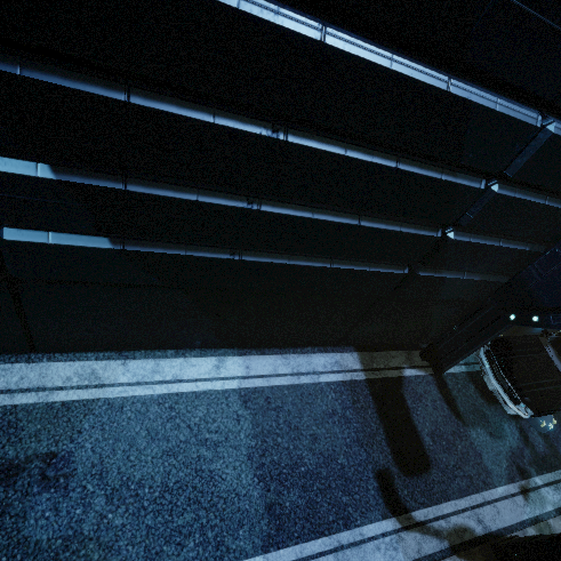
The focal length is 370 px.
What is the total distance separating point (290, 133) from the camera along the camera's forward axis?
12.9 feet

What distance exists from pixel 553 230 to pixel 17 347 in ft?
30.7

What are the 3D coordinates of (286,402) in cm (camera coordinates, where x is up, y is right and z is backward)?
(-252, 13, -737)

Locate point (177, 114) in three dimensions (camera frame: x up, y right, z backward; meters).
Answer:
(1.52, -0.94, -3.53)

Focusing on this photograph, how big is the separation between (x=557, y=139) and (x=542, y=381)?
19.6 ft

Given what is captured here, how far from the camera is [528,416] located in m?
7.82

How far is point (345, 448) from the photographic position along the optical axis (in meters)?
7.14

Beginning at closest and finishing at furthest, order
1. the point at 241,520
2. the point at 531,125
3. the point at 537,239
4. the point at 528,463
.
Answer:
the point at 531,125 < the point at 241,520 < the point at 537,239 < the point at 528,463

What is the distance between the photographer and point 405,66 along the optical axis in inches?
142

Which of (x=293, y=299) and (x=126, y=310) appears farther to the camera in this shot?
(x=293, y=299)

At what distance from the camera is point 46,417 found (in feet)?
19.3

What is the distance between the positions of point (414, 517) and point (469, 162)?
6418 millimetres

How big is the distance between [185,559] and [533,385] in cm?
784

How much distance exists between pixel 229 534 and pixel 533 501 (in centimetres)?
700

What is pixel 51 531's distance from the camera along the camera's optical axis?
5.02 metres

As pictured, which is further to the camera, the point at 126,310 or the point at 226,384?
the point at 226,384

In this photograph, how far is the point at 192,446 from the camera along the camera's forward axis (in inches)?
247

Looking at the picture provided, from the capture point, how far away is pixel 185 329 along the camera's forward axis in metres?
6.78

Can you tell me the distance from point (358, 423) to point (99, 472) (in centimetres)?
485

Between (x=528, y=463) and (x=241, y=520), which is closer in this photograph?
(x=241, y=520)

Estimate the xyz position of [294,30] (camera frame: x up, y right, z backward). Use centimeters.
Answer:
(207, 12, -316)

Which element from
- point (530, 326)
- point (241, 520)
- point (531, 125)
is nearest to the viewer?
point (531, 125)

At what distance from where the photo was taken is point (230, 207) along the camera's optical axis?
14.7 ft
